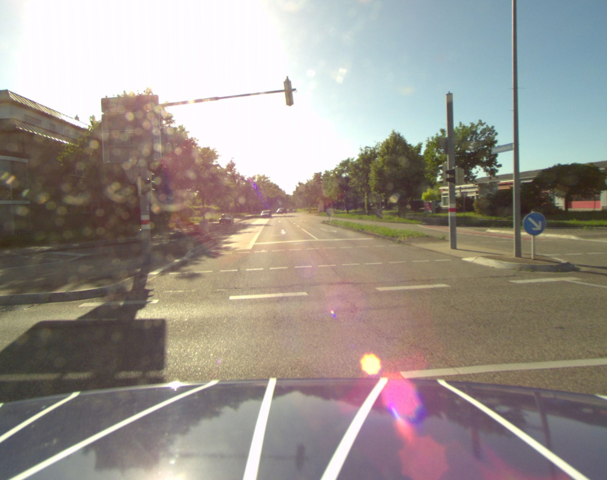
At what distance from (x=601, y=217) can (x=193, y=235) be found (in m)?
31.6

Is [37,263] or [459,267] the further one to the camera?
[37,263]

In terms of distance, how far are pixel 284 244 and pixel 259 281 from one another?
8.05 metres

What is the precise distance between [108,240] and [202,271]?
50.1ft

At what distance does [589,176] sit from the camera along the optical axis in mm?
29285

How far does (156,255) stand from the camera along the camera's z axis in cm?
1282

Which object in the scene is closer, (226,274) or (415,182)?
(226,274)

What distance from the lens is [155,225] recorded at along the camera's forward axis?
28.6m

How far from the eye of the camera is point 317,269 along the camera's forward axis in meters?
9.71

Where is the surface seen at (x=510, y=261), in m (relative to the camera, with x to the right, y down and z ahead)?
(5.51, 0.54, 9.51)

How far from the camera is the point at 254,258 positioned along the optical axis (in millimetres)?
12132

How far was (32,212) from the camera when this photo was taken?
80.9ft

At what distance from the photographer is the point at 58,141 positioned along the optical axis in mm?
26787

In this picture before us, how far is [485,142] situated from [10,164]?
1752 inches

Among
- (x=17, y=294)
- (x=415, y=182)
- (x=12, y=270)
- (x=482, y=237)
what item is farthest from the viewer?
(x=415, y=182)

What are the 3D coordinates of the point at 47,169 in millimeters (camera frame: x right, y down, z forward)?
(-22444, -6049, 26170)

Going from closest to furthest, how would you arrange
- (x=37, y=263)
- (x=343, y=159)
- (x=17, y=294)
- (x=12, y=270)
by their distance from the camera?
(x=17, y=294) → (x=12, y=270) → (x=37, y=263) → (x=343, y=159)

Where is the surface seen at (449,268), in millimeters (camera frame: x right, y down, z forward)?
(3943, 757, 9563)

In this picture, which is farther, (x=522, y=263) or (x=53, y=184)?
(x=53, y=184)

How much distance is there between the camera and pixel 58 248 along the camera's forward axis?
17.2 meters

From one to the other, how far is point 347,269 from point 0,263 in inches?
570

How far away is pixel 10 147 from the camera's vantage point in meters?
22.8

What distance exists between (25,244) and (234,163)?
36.5m
